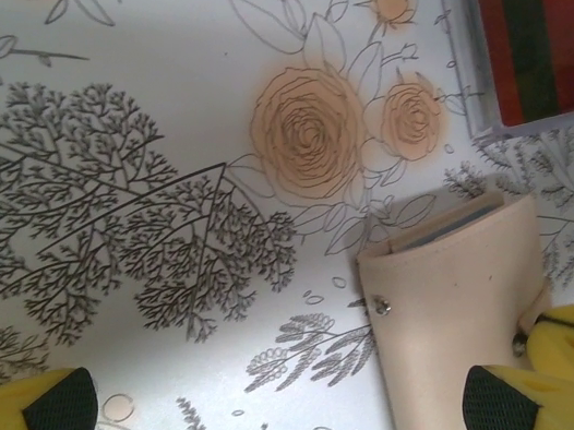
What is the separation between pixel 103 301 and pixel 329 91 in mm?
87

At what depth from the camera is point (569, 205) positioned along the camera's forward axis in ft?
0.65

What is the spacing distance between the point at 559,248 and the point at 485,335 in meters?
0.08

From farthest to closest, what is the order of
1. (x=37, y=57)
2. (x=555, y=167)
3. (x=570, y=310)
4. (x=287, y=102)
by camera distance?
(x=555, y=167), (x=570, y=310), (x=287, y=102), (x=37, y=57)

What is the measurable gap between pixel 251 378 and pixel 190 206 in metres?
0.05

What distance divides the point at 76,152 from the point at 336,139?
0.241ft

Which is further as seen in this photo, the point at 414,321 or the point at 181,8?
the point at 414,321

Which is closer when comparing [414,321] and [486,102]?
[414,321]

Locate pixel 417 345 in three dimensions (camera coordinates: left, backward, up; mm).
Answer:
(-41, -133, -41)

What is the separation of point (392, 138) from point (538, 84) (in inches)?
2.12

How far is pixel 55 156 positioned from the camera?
9.4cm

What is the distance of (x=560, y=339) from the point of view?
0.14 m

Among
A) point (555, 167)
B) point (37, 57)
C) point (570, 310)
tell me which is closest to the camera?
point (37, 57)

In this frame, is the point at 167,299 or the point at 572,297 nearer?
the point at 167,299

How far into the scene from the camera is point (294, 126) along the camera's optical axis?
0.409 feet

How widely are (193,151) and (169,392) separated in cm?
6.3

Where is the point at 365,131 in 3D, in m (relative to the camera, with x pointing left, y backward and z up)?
(-0.025, -0.137, 0.026)

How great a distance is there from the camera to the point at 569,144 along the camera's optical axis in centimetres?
19.5

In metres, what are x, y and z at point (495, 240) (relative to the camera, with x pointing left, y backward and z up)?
(-0.070, -0.143, -0.009)

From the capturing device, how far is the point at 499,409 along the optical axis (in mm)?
80

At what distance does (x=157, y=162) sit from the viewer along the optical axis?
0.346 ft

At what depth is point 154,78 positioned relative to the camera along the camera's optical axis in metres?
0.10

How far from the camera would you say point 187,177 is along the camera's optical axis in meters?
0.11
